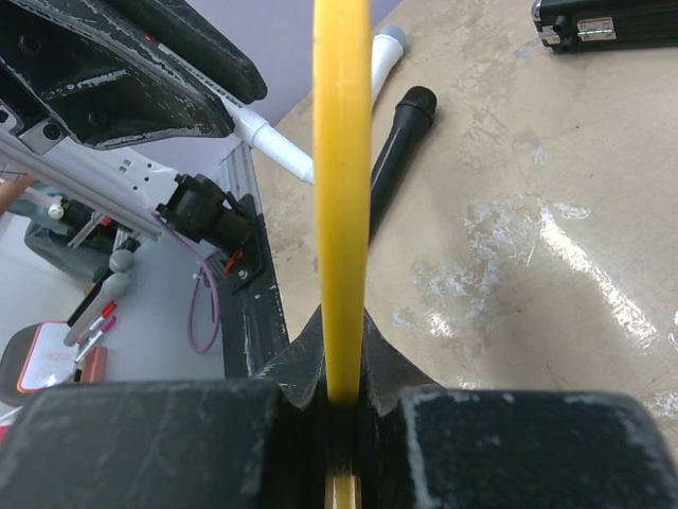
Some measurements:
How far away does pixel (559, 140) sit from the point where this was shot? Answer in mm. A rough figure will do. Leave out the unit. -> 395
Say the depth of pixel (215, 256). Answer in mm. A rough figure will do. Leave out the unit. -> 713
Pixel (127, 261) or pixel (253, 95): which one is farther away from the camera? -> pixel (127, 261)
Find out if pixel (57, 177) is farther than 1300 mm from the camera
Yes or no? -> no
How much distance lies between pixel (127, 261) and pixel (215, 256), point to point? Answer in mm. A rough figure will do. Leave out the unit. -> 338
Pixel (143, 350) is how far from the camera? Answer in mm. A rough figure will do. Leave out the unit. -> 730
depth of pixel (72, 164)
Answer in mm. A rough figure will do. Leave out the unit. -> 557
